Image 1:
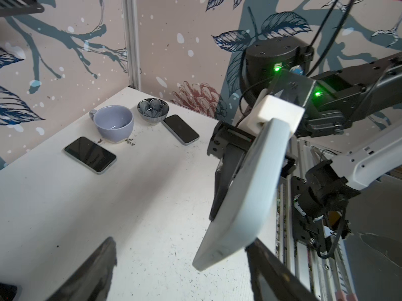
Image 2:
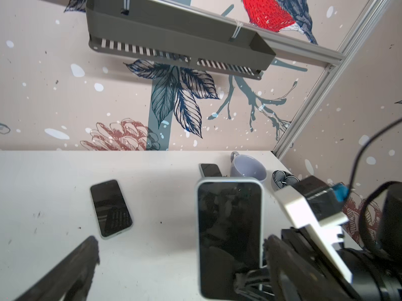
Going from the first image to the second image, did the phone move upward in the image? no
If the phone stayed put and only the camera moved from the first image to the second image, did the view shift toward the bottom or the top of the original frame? the top
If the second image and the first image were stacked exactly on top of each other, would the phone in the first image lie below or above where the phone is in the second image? above
